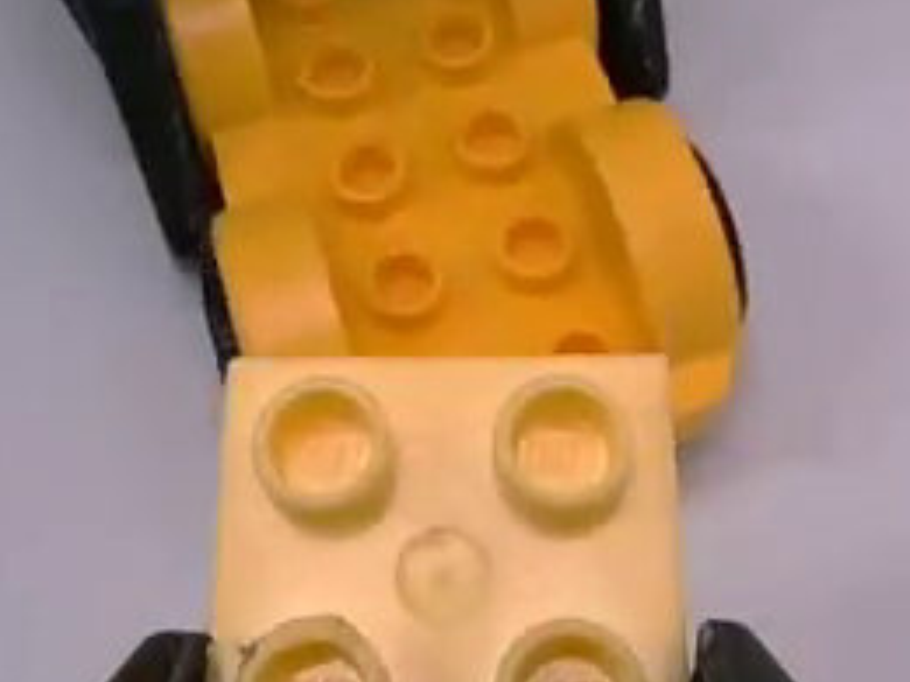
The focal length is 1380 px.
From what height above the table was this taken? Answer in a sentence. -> It's 16.1 cm up.
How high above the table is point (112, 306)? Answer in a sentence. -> Its height is 0.0 cm.
